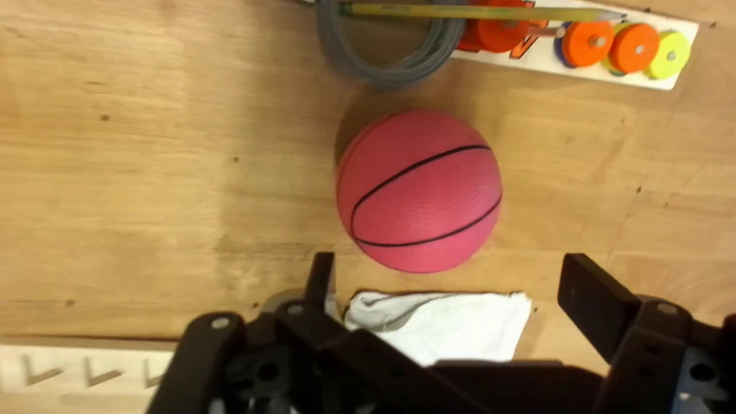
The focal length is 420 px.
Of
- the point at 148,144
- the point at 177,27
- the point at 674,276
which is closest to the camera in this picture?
the point at 177,27

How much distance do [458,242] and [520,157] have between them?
14.6cm

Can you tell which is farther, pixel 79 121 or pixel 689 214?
pixel 689 214

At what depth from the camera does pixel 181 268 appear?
368mm

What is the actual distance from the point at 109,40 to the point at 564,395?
33.1 cm

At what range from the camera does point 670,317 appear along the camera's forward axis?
11.2 cm

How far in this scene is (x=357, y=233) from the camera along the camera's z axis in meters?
0.284

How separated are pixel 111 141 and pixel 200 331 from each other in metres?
0.269

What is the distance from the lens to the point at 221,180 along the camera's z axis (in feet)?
1.115

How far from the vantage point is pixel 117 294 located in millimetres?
369

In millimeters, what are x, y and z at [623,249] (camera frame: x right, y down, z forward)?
(269, 43, 448)

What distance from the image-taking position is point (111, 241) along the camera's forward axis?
34.7cm

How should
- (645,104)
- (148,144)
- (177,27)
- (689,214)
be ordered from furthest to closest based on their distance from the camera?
(689,214) → (645,104) → (148,144) → (177,27)

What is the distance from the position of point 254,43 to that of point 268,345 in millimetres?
251

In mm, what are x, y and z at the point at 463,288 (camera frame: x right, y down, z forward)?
(96, 81, 434)

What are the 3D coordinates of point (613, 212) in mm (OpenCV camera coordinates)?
(245, 3, 423)

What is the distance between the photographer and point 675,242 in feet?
1.499

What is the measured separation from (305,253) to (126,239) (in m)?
0.147

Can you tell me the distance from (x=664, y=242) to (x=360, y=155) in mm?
375

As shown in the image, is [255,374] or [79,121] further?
[79,121]

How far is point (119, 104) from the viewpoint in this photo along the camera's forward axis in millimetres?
303

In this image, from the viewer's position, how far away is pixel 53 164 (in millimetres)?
313

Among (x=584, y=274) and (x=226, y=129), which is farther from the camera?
(x=226, y=129)
